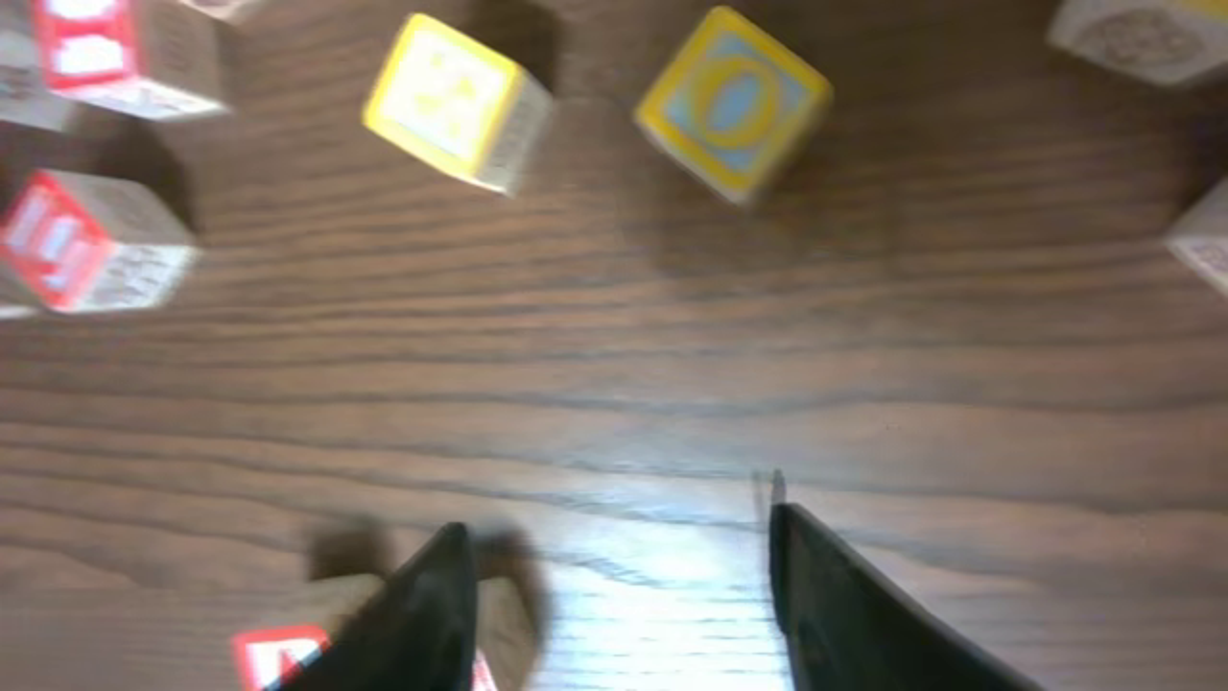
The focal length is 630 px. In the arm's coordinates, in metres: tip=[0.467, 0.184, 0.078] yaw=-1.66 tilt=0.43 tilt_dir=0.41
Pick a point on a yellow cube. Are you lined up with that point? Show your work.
Yellow cube: at (735, 104)
Where the gripper would land: (671, 450)
Error right in the picture ≈ 0.017 m
Error up in the picture ≈ 0.084 m
Picture right, in the arm's axes = (cos(yaw), sin(yaw)) = (cos(-1.66), sin(-1.66)) = (-0.089, -0.996)
Picture up, in the arm's axes = (-sin(yaw), cos(yaw)) = (0.996, -0.089)
Move = error right × picture right + error up × picture up = 0.017 × (-0.089, -0.996) + 0.084 × (0.996, -0.089) = (0.082, -0.024) m
Goal = tip + move = (0.467, 0.184) + (0.082, -0.024) = (0.549, 0.160) m
Length of the move = √(0.082² + (-0.024)²) = 0.085 m
Lined up (within 0.02 m)? 0.085 ≥ 0.02, so no
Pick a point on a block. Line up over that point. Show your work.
Block: at (457, 106)
Where the gripper would land: (671, 450)
Error right in the picture ≈ -0.048 m
Error up in the picture ≈ 0.087 m
Picture right, in the arm's axes = (cos(yaw), sin(yaw)) = (cos(-1.66), sin(-1.66)) = (-0.089, -0.996)
Picture up, in the arm's axes = (-sin(yaw), cos(yaw)) = (0.996, -0.089)
Move = error right × picture right + error up × picture up = -0.048 × (-0.089, -0.996) + 0.087 × (0.996, -0.089) = (0.091, 0.040) m
Goal = tip + move = (0.467, 0.184) + (0.091, 0.040) = (0.558, 0.224) m
Length of the move = √(0.091² + 0.040²) = 0.099 m
Lined up before the move (within 0.02 m)? 0.099 ≥ 0.02, so no
